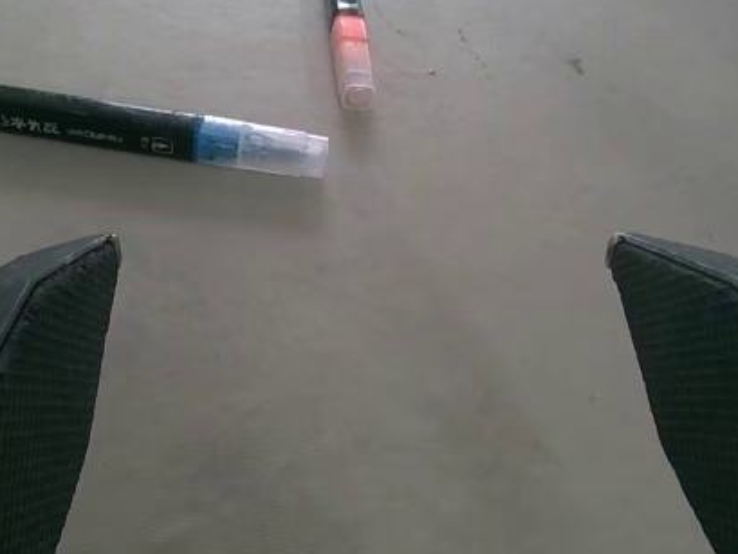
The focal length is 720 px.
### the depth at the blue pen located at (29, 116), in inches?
6.3 in

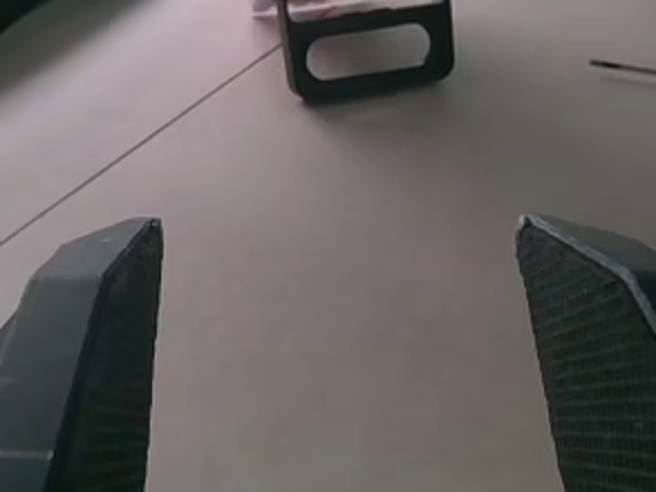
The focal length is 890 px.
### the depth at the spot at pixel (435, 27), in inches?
15.0 in

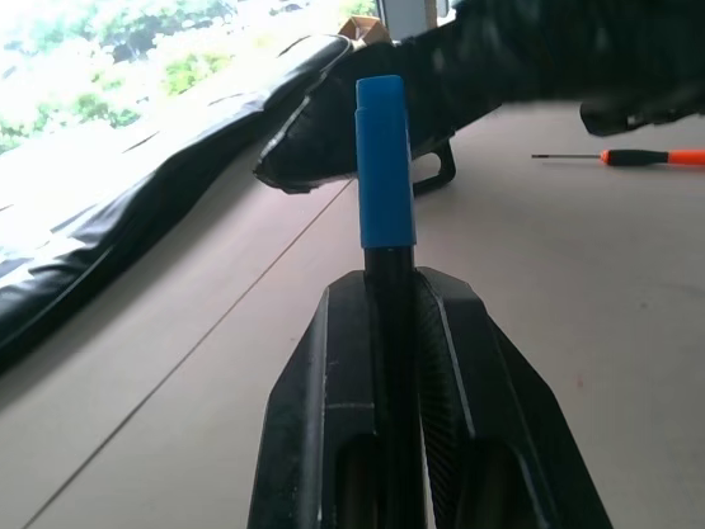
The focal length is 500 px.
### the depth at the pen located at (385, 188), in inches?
3.9 in

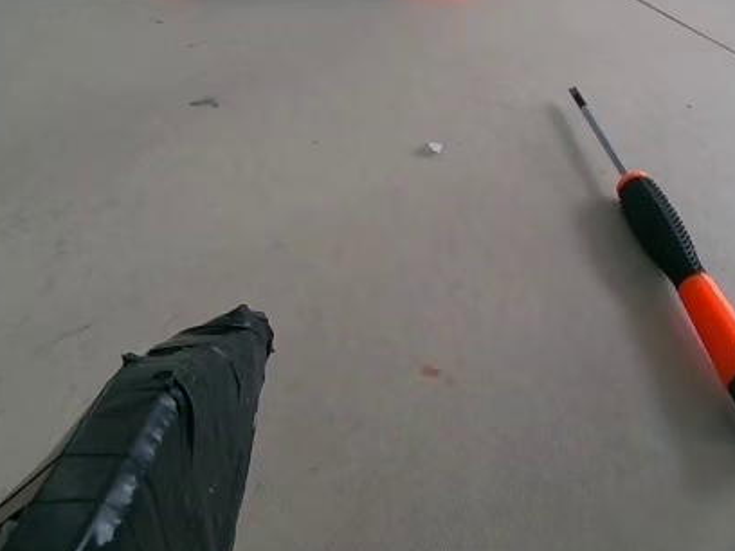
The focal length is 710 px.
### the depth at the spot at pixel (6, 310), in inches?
6.5 in

